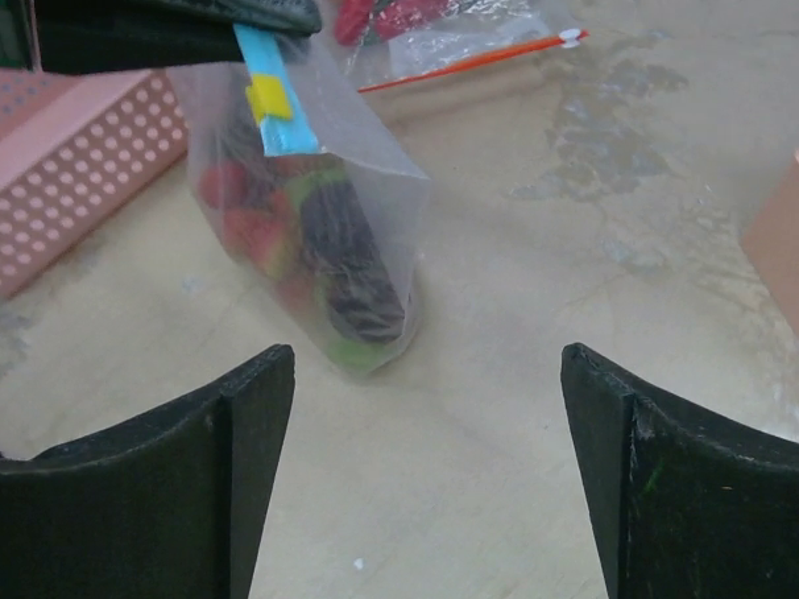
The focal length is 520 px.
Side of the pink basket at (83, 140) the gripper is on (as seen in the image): right
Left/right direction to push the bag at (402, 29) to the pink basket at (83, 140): left.
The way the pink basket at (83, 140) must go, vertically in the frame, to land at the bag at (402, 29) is up.
